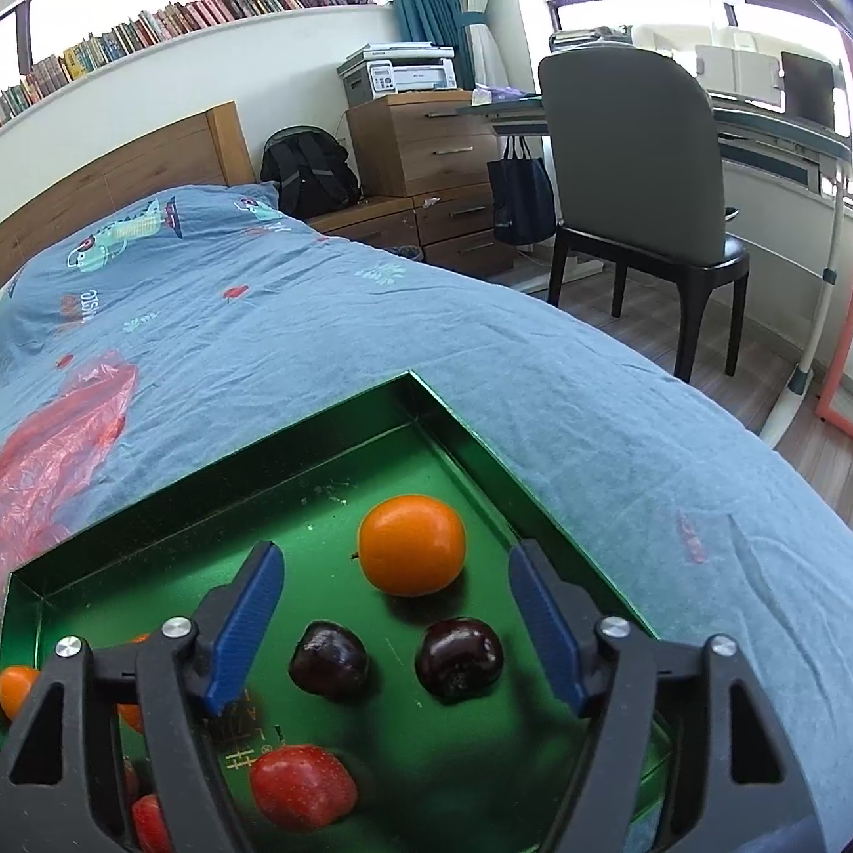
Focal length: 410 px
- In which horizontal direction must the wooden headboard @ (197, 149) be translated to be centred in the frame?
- right
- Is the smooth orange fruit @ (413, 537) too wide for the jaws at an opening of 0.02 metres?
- yes
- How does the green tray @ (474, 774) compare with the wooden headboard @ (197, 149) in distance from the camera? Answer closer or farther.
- closer
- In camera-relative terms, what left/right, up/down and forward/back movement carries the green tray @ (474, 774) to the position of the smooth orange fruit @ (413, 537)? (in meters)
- left by 0.021 metres, up by 0.080 metres, forward by 0.037 metres
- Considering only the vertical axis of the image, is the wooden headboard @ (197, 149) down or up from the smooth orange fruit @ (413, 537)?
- up
